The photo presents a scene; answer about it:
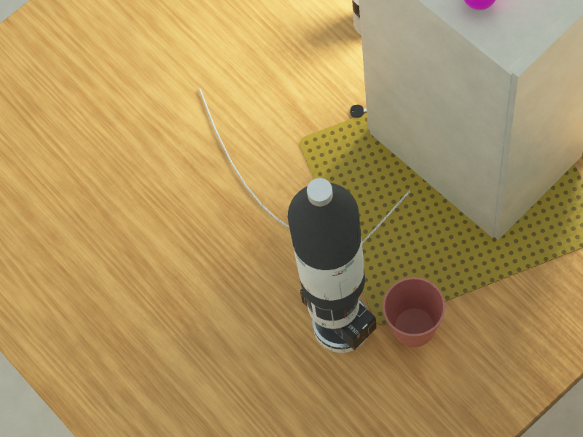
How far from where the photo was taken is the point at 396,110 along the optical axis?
229.0 centimetres

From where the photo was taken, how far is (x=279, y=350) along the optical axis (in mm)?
2342

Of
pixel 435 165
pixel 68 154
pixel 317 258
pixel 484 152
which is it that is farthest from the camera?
pixel 68 154

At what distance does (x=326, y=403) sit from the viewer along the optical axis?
230.6cm

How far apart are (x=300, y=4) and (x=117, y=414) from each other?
727mm

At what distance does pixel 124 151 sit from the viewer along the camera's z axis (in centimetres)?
248.5

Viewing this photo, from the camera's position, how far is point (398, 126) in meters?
2.334

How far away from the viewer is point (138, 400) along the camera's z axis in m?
2.329

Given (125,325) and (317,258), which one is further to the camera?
(125,325)

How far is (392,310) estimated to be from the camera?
7.566 feet

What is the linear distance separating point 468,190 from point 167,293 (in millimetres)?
475

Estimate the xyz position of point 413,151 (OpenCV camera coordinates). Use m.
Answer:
(0.182, -0.100, 2.365)

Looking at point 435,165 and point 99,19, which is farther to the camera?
point 99,19

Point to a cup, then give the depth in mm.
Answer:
(414, 310), 2343 mm

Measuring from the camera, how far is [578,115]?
2.233 metres

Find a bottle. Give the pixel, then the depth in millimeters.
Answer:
(327,244), 1934 millimeters

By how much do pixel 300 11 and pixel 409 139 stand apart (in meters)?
0.346

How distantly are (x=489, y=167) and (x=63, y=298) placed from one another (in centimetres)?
68.2

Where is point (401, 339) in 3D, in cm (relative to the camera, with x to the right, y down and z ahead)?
(15.9, 17.5, 229.1)
